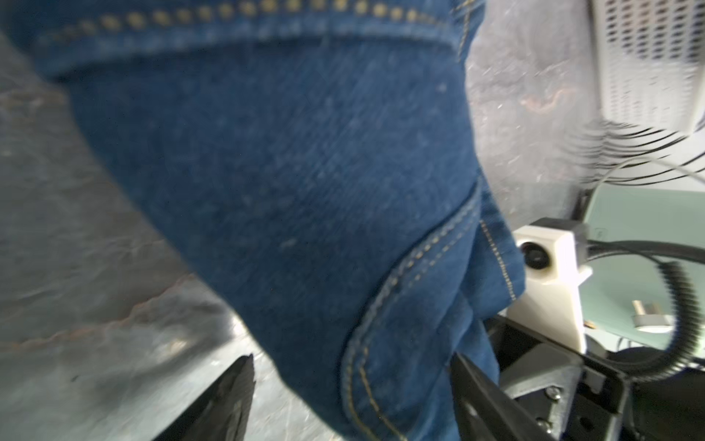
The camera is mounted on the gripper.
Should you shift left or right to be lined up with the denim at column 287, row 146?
Left
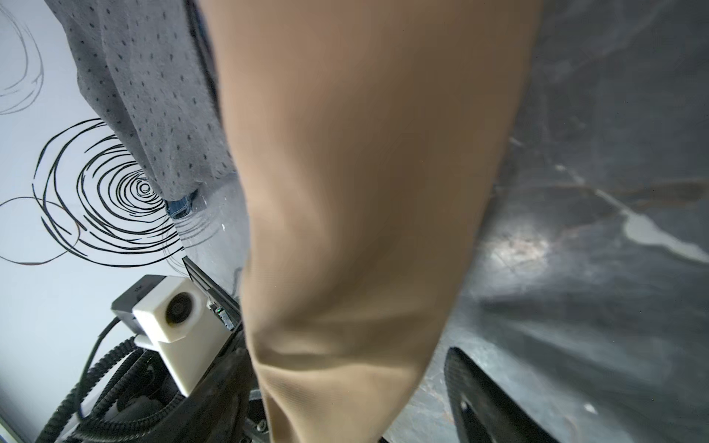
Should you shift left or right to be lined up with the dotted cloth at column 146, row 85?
Left
